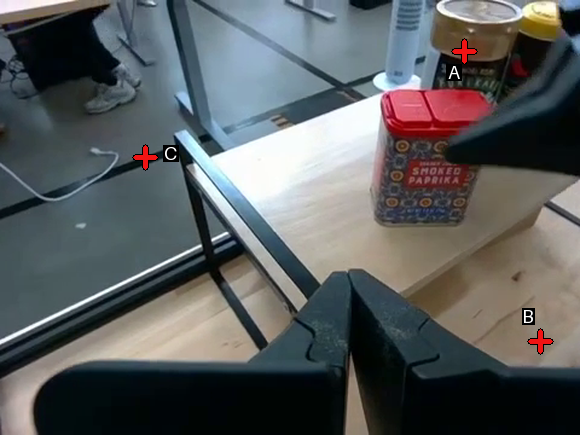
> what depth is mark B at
Relative to the camera, mark B sits at a depth of 35.6 cm.
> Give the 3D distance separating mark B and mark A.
From mark B to mark A it is 27.5 cm.
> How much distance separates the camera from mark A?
Mark A sits 26.6 cm from the camera.
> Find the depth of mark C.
The camera is separated from mark C by 194.3 cm.
